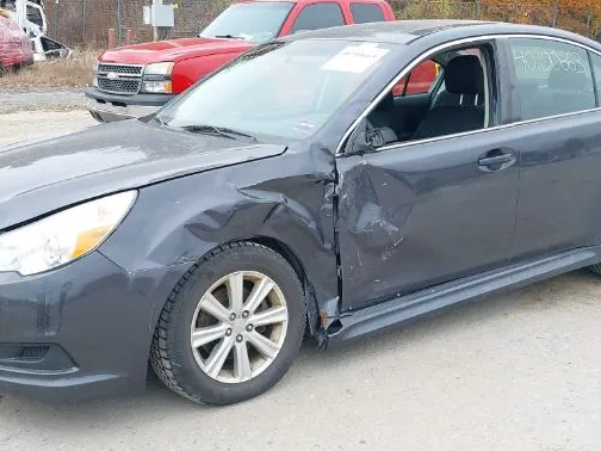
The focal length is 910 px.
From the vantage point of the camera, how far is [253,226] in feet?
12.7

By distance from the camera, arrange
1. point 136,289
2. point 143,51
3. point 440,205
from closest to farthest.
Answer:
point 136,289 < point 440,205 < point 143,51

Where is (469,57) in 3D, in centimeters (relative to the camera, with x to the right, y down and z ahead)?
(94, -93, 502)

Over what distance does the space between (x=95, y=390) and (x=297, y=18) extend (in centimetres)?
859

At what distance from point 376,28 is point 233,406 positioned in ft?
7.86

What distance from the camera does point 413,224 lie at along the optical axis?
437 centimetres

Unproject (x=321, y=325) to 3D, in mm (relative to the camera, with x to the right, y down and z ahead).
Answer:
(96, 458, 4155)

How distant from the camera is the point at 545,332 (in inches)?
192

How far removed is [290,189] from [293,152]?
21 cm

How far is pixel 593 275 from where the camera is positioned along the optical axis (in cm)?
588

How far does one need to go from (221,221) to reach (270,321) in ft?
1.72

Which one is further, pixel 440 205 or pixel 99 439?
pixel 440 205

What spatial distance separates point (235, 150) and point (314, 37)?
1.45 m

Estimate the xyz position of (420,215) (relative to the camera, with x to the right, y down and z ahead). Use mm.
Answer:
(585, -49, 4401)

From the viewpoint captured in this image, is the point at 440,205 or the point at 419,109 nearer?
the point at 440,205

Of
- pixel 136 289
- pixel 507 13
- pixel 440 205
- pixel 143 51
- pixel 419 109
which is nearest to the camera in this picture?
pixel 136 289

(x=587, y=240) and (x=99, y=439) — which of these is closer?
(x=99, y=439)

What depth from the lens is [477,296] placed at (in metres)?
4.70

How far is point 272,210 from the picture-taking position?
3.92m

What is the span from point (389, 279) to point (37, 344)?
167 centimetres

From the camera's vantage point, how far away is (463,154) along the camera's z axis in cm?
461

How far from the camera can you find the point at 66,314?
347cm

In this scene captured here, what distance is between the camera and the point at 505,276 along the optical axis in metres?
4.88
